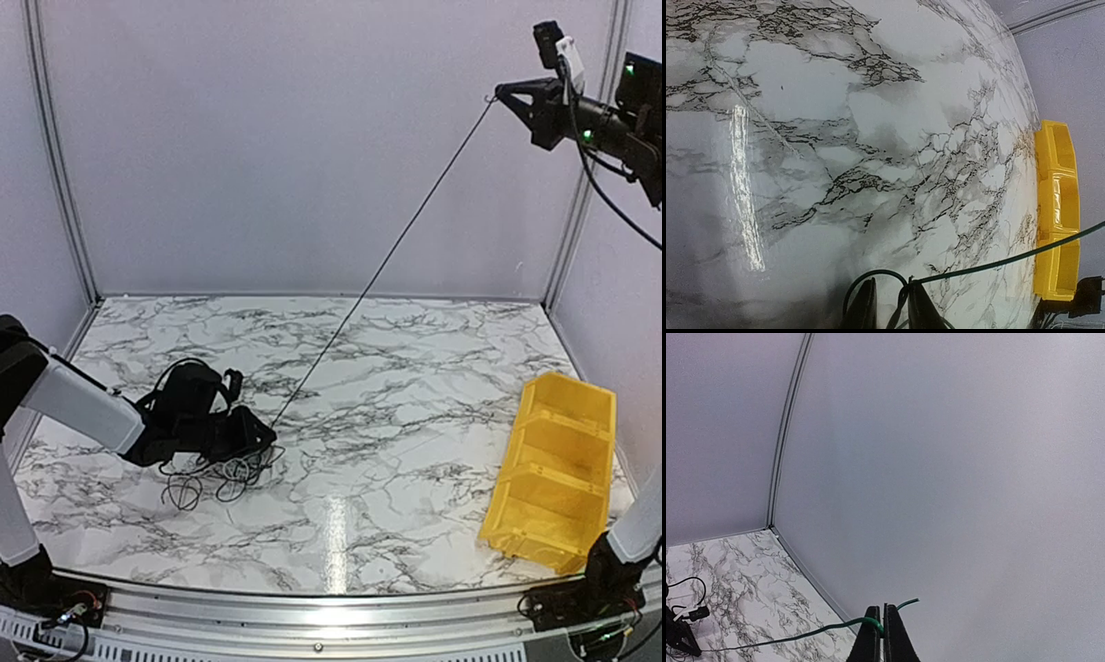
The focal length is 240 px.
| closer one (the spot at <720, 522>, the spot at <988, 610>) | The spot at <988, 610> |
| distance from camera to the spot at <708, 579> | 0.598m |
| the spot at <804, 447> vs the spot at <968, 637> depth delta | 0.349m |
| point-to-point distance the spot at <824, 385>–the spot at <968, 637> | 0.798m |
